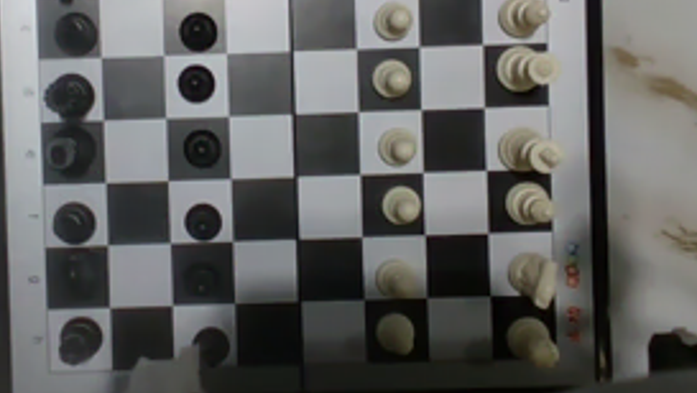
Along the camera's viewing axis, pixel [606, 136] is 17 inches out.
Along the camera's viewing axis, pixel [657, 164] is 17 inches out.
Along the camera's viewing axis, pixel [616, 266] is 18 inches out.
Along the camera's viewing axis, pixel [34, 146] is 16 inches out.
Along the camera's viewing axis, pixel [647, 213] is 17 inches out.
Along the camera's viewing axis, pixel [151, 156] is 16 inches out.
